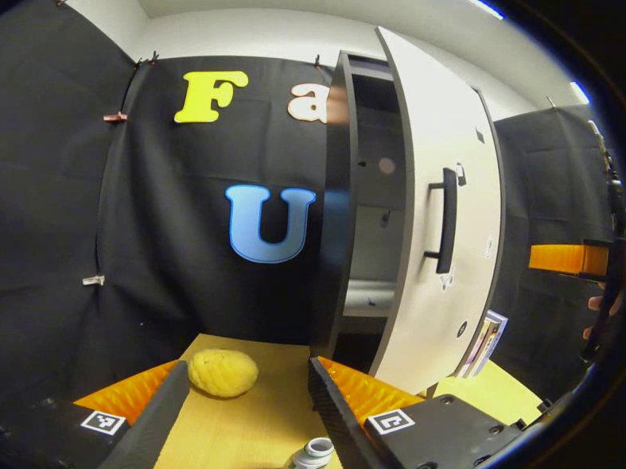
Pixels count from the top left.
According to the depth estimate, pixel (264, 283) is 91.3 cm from the camera.
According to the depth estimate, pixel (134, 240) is 78.8 cm from the camera.
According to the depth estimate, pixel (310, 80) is 93.9 cm from the camera.
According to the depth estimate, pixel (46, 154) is 38.7 cm from the camera.
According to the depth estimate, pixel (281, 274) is 92.3 cm from the camera.
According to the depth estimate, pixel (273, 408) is 51.6 cm from the camera.
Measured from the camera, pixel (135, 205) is 78.6 cm away.
